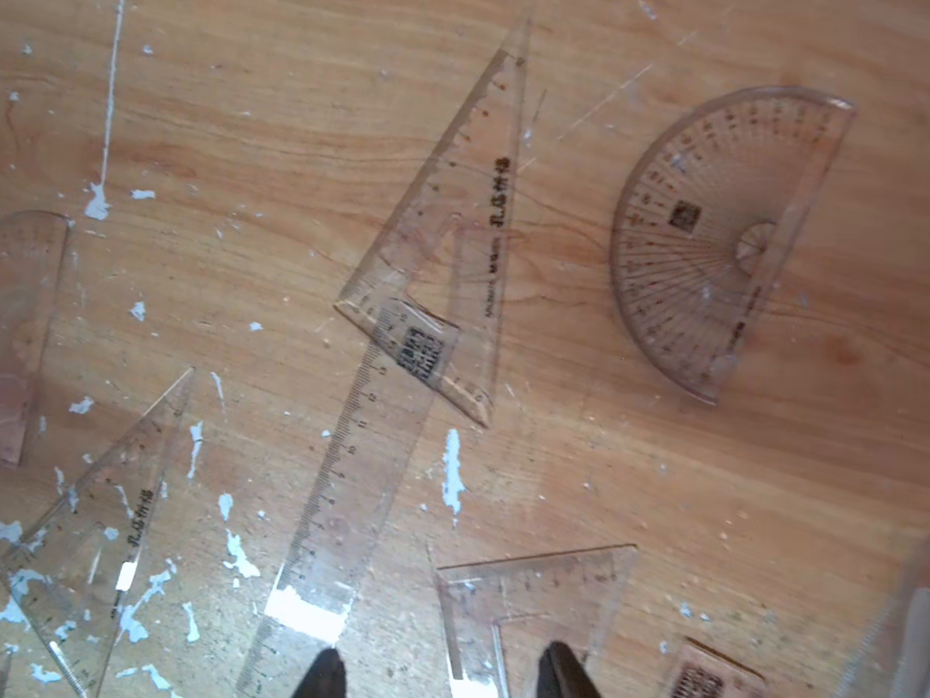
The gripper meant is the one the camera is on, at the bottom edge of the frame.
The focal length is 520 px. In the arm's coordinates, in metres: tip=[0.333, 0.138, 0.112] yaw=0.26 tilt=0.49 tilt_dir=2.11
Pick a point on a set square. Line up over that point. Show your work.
Set square: at (494, 195)
Where the gripper would land: (486, 528)
Gap right in the picture ~ 0.002 m
Gap up in the picture ~ 0.112 m
Picture right, in the arm's axes = (cos(yaw), sin(yaw)) = (cos(0.26), sin(0.26)) = (0.966, 0.257)
Picture up, in the arm's axes = (-sin(yaw), cos(yaw)) = (-0.257, 0.966)
Move = gap right * picture right + gap up * picture up = 0.002 * (0.966, 0.257) + 0.112 * (-0.257, 0.966) = (-0.027, 0.109) m
New position = tip + move = (0.333, 0.138) + (-0.027, 0.109) = (0.306, 0.247) m
Distance to move = sqrt((-0.027)**2 + 0.109**2) = 0.112 m
Lined up already (within 0.02 m)? 0.112 >= 0.02, so no
